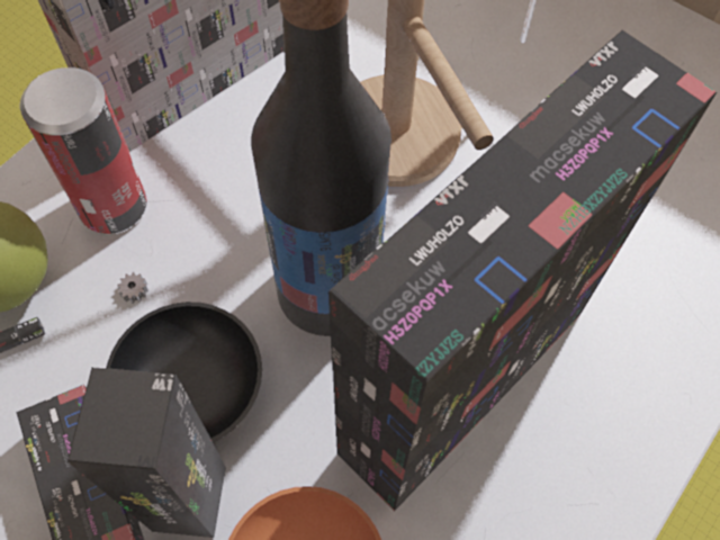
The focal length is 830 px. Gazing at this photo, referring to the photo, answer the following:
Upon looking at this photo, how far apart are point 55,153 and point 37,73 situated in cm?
152.1

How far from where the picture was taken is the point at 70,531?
19.54 inches

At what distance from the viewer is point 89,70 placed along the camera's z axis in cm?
57.7

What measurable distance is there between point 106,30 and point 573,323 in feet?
1.260

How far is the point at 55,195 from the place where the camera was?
0.647 metres

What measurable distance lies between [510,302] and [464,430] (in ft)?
0.692

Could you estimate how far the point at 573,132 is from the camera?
0.369 m

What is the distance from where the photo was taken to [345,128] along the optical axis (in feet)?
1.340

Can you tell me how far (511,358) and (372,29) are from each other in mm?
378

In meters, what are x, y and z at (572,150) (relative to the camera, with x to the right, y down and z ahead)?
(0.093, -0.053, 0.364)

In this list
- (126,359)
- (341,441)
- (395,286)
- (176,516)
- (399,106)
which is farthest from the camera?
(399,106)

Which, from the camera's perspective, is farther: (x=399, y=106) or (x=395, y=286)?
(x=399, y=106)

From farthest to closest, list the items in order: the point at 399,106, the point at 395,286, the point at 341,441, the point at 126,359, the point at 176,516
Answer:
1. the point at 399,106
2. the point at 126,359
3. the point at 341,441
4. the point at 176,516
5. the point at 395,286

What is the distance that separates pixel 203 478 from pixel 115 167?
0.737 feet

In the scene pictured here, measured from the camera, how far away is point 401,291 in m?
0.332

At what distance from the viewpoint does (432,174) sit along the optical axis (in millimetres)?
650

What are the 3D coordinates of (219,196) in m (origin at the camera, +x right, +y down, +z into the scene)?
(-0.109, -0.058, 0.648)

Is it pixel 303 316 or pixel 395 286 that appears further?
pixel 303 316

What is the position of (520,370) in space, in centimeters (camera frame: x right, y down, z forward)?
(10.5, 6.6, 54.3)

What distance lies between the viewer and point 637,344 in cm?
59.5

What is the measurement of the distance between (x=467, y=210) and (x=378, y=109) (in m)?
0.114

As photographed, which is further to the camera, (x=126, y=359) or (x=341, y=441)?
(x=126, y=359)

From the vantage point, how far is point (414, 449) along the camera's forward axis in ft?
1.358
